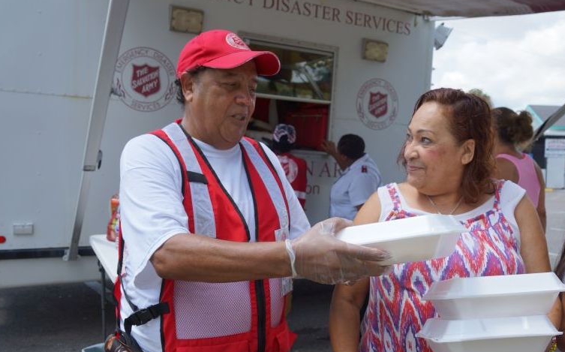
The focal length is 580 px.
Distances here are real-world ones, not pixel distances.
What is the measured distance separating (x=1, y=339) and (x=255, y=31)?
3278 mm

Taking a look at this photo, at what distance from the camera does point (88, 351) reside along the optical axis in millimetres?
2115

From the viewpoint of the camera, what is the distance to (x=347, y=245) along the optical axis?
1.34m

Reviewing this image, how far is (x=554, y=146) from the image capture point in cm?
2642

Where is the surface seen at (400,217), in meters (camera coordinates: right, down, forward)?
(0.39, 0.14, 1.92)

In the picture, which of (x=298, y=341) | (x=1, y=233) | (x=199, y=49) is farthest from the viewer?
(x=298, y=341)

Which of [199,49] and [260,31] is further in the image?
[260,31]

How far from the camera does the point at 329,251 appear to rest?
1.34 metres

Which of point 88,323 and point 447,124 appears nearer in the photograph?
point 447,124

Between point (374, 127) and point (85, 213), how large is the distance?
9.70ft

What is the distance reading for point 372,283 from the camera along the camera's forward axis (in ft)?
6.39

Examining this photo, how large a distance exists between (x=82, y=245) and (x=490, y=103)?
3.28 meters

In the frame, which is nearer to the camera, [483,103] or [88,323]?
[483,103]

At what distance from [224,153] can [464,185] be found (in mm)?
810

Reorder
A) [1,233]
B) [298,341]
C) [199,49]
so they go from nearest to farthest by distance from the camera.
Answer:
[199,49] → [1,233] → [298,341]

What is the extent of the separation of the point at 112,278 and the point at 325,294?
11.5ft

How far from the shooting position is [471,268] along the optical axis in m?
1.79

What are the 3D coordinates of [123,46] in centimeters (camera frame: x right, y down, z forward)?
(-123, -101, 450)

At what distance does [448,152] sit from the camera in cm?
189

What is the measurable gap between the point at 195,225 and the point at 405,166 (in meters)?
0.82

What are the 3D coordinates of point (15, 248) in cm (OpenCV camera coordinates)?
(-191, 51, 413)

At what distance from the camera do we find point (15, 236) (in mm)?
4115

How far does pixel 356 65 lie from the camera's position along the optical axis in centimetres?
568
